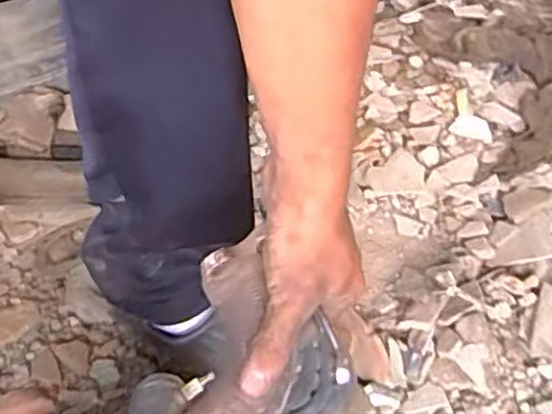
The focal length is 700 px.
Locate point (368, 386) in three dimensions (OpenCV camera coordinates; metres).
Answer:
(0.088, 0.170, 0.681)

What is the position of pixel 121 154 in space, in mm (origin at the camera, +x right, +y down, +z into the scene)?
(-110, -38, 496)

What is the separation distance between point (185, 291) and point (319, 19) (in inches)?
14.01

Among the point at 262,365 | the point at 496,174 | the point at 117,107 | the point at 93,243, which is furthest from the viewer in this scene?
the point at 496,174

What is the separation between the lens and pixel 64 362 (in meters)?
0.704

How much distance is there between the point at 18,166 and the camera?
0.850 metres

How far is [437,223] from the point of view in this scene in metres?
0.863

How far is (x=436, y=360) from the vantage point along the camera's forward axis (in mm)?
696

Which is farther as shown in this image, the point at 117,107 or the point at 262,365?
the point at 117,107

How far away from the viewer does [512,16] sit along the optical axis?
4.031ft

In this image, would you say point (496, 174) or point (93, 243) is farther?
point (496, 174)

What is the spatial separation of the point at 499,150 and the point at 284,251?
2.105 feet

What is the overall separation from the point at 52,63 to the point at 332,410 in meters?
0.555

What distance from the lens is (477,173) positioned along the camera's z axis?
921 millimetres

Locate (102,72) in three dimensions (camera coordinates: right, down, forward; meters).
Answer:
(-0.112, -0.087, 0.445)

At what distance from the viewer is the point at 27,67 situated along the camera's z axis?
87.7 cm

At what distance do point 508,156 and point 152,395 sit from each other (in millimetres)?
602

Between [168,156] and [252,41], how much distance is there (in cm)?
14.3

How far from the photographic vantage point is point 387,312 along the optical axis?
756 millimetres

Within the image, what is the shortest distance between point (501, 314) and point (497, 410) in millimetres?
111

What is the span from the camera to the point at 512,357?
0.702 metres

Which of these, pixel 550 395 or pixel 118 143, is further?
pixel 550 395

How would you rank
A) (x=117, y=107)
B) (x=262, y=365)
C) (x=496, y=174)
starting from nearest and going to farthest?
(x=262, y=365), (x=117, y=107), (x=496, y=174)
